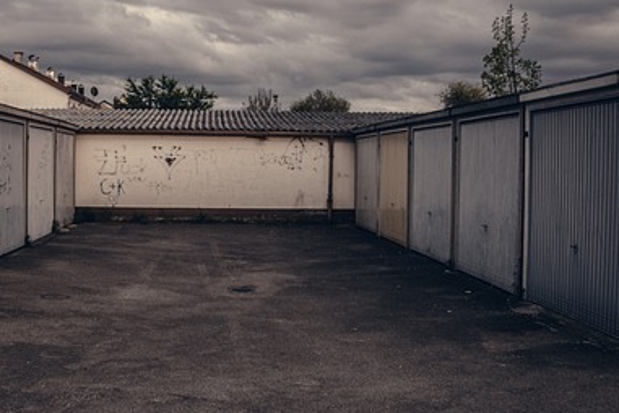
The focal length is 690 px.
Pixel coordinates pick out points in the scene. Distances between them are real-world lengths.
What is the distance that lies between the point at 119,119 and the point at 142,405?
60.3 feet

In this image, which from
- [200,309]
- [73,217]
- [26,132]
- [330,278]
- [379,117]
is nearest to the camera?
[200,309]

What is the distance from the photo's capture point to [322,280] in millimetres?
11603

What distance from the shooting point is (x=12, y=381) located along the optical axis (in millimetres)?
5996

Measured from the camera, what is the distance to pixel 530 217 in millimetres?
10189

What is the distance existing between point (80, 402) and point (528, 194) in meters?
7.03

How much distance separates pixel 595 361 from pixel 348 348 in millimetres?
2406

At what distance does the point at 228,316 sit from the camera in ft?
28.7

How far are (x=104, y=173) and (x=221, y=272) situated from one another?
34.2ft

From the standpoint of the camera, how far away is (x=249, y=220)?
21700mm

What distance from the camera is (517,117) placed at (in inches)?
418

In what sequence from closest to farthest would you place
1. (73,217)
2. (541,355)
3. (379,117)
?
1. (541,355)
2. (73,217)
3. (379,117)

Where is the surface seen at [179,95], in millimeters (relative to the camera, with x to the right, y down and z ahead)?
(-9083, -7778, 47347)

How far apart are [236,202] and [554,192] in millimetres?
13347

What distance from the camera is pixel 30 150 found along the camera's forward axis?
14772 mm

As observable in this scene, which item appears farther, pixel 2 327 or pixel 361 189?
pixel 361 189

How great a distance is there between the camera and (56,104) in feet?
150

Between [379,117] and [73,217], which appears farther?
[379,117]

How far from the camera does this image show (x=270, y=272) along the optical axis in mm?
12263

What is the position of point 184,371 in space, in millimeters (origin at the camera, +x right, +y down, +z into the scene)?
(-1174, 1537, 6475)

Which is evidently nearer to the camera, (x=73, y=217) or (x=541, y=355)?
(x=541, y=355)

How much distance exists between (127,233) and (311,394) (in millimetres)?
12862

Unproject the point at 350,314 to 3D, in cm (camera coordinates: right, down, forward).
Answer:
(50, 138, 912)
